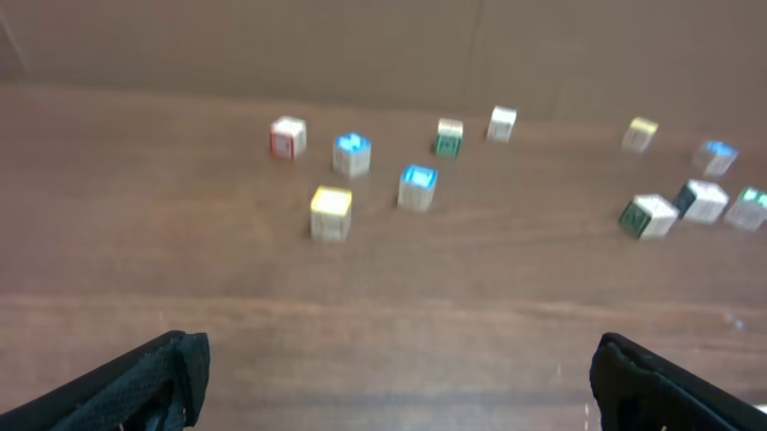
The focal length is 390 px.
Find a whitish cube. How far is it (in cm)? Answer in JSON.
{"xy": [648, 217], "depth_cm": 36.7}
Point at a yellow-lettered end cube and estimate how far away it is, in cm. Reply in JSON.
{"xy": [331, 201], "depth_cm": 32.7}
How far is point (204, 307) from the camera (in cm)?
26.8
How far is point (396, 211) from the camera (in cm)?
37.9
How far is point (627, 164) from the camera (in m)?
0.51
